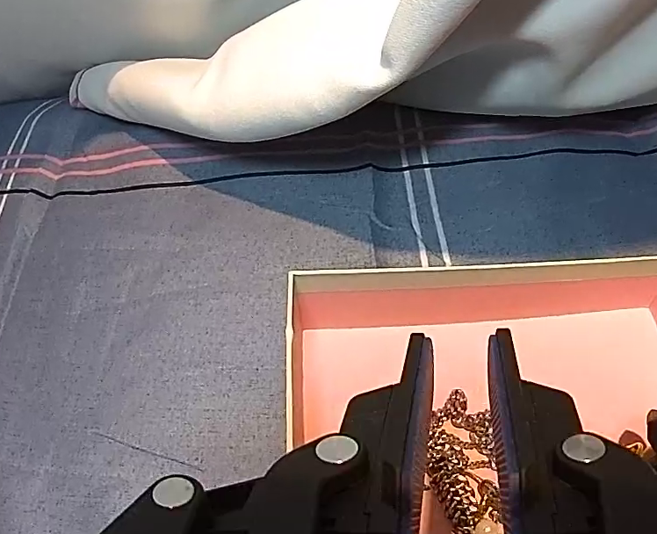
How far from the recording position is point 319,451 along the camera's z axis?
85 mm

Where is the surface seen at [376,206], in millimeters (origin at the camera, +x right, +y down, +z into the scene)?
(29, -36, 326)

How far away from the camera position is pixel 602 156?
13.29 inches

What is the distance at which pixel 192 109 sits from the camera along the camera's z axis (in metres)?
0.292

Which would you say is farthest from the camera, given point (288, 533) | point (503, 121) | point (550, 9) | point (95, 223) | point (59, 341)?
point (503, 121)

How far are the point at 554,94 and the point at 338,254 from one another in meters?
0.156

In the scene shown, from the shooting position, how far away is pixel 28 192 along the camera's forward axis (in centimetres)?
35.4

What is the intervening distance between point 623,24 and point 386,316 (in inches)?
7.76

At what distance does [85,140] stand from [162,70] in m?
0.104

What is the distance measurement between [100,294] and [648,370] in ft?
1.018

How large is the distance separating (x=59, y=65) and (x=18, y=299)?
0.609 feet

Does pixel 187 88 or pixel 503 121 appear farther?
pixel 503 121

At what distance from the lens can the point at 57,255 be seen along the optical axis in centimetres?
32.1

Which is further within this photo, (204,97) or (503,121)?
(503,121)

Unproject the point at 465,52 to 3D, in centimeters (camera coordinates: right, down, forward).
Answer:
(7.2, -11.7, 27.1)

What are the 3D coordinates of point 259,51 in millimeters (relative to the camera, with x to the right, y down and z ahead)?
(-40, -110, 265)

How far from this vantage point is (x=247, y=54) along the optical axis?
27.2cm

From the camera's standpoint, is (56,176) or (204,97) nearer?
(204,97)

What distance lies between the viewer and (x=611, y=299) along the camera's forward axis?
263 millimetres

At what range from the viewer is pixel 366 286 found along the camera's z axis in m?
0.249

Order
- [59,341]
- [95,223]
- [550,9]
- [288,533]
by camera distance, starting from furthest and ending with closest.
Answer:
[95,223] → [59,341] → [550,9] → [288,533]

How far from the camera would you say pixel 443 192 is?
0.331 metres

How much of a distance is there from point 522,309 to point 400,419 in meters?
0.195
